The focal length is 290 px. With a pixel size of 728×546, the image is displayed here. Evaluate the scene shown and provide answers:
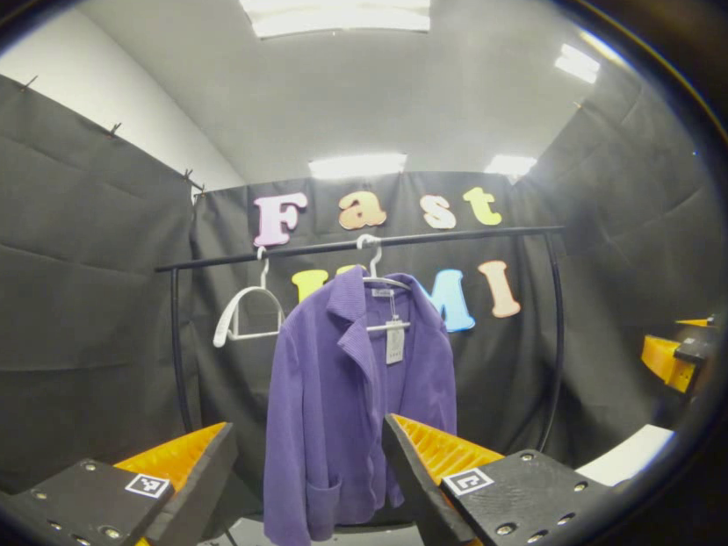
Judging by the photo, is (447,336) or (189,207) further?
(189,207)

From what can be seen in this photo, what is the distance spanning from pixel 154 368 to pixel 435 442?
118.9cm

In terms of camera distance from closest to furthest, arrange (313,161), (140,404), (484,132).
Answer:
(140,404)
(484,132)
(313,161)

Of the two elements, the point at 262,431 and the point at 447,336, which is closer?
the point at 447,336

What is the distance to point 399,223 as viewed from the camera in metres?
1.408

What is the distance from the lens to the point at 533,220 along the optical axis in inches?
51.66

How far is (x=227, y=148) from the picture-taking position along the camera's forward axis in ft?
8.040

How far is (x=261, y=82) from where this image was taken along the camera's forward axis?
1.682 m

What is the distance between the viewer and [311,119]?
227.1 cm

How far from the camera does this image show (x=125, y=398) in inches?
25.17

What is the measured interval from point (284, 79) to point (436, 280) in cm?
207.4

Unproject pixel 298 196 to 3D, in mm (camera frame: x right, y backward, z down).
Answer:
(-336, -1417, -469)

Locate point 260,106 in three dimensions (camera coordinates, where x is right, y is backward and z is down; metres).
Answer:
(-0.812, -1.966, -1.705)

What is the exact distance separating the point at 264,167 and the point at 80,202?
2.601m

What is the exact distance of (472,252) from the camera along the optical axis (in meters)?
1.254

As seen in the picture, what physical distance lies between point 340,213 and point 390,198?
0.955 ft

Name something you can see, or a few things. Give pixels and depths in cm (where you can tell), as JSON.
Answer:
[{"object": "purple corduroy jacket", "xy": [353, 399], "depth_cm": 45.2}, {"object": "empty white hanger", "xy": [247, 311]}, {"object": "black metal clothes rail", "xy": [373, 242], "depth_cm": 56.2}]

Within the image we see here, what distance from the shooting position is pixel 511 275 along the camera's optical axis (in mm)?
1197
